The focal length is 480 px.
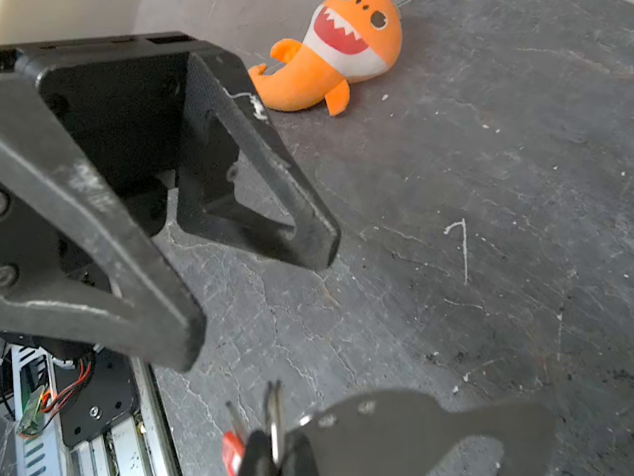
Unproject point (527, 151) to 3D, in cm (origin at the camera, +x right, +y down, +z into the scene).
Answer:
(22.3, -8.9, 52.3)

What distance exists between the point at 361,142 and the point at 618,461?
1.183ft

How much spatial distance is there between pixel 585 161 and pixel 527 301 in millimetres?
168

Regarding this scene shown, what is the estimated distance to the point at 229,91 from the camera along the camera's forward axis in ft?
0.497

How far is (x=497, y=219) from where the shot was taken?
1.595 ft

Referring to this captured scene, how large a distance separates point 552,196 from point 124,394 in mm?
447

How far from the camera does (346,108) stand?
0.613m

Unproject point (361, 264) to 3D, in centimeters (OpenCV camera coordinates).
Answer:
(4.1, 2.3, 48.6)

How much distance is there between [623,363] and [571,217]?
5.12 inches

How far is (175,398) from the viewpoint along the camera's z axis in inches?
17.59

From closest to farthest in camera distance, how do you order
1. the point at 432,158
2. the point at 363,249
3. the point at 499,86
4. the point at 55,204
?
the point at 55,204 < the point at 363,249 < the point at 432,158 < the point at 499,86

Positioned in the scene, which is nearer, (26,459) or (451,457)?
(451,457)

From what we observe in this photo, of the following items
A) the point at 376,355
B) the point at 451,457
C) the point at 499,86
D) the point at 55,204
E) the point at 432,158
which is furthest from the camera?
the point at 499,86

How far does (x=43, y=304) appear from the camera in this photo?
122mm

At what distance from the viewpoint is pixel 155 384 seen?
46.5 centimetres

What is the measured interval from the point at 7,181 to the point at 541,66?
0.622 meters

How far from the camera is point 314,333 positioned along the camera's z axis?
455mm

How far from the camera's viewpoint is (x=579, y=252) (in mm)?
454

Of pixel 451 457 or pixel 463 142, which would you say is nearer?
pixel 451 457

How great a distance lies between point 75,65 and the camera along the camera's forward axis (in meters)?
0.126

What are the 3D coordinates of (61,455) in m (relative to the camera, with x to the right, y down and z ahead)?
(-0.228, 0.178, 0.432)

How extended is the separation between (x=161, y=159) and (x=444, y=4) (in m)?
0.654

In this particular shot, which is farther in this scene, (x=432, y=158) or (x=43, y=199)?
(x=432, y=158)
